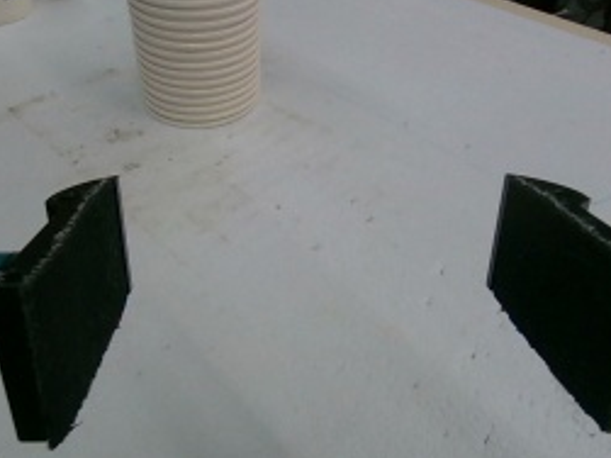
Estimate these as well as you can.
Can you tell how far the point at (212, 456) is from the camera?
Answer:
From the viewpoint of this photo, the point at (212, 456) is 17.1 cm away.
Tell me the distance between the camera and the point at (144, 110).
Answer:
The distance from the camera to the point at (144, 110) is 31.3 cm.
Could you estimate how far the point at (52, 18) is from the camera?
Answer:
The depth of the point at (52, 18) is 39.9 cm.
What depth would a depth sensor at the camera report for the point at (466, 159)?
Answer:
The camera sees the point at (466, 159) at a depth of 29.7 cm.
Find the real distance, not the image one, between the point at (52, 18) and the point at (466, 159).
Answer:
The distance of the point at (52, 18) from the point at (466, 159) is about 32.7 cm.
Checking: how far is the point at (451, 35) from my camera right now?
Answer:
The point at (451, 35) is at a depth of 40.9 cm.
